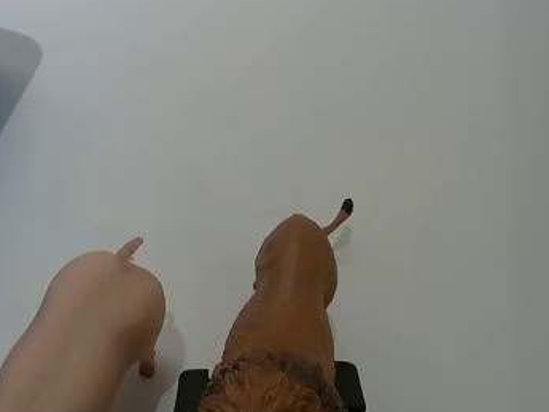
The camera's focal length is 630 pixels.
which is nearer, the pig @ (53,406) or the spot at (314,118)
pig @ (53,406)
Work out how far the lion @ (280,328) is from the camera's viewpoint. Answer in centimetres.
15.3
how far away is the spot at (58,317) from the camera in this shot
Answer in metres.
0.153
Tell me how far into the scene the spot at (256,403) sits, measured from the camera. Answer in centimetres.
13.6
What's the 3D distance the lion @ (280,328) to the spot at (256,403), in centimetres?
2.3
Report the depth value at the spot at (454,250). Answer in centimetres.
24.2
